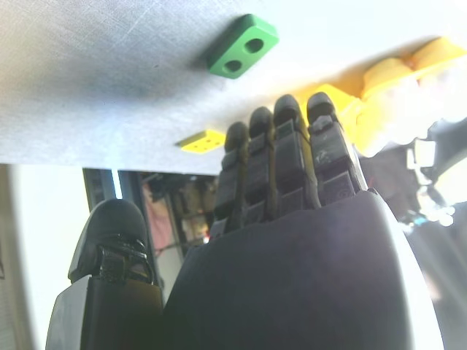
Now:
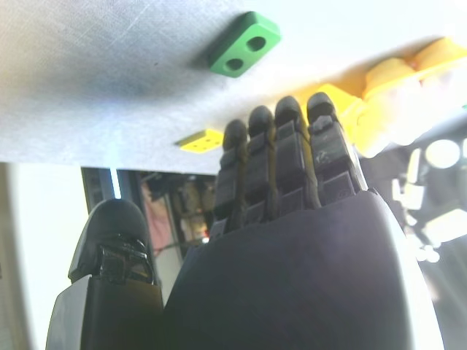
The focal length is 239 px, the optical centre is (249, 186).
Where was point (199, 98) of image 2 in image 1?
[199, 99]
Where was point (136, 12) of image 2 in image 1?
[136, 16]
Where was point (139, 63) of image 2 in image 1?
[139, 66]
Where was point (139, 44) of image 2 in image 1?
[140, 46]
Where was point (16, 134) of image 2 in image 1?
[19, 136]
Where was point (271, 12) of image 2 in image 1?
[268, 14]
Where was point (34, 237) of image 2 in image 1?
[37, 238]
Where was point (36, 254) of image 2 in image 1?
[38, 255]
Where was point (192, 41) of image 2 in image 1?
[191, 44]
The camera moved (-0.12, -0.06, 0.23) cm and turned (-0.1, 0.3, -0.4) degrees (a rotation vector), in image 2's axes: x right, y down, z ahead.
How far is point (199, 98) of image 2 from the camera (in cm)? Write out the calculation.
In image 1: (199, 99)
Lens distortion: small
Corrected for the turn = (199, 99) rotated by (0.1, -0.3, 0.4) degrees = (198, 98)
Shift in x = 198 - 199 = -1 px, too small to triangulate
Estimated depth ≈ 18.2 cm
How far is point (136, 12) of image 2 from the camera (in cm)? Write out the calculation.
In image 1: (136, 16)
Lens distortion: small
Corrected for the turn = (136, 16) rotated by (0.1, -0.3, 0.4) degrees = (136, 14)
Shift in y = 14 - 12 = 2 px, too small to triangulate
Estimated depth ≈ 10.0 cm
